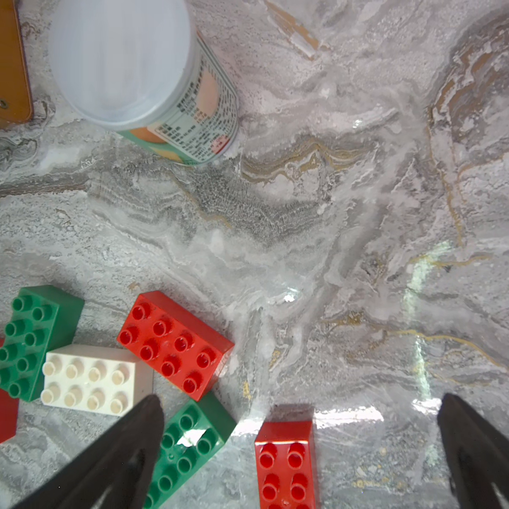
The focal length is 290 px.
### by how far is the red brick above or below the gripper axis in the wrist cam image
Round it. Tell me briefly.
8 centimeters down in the tool frame.

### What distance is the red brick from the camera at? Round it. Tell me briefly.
Roughly 16 centimeters from the viewpoint.

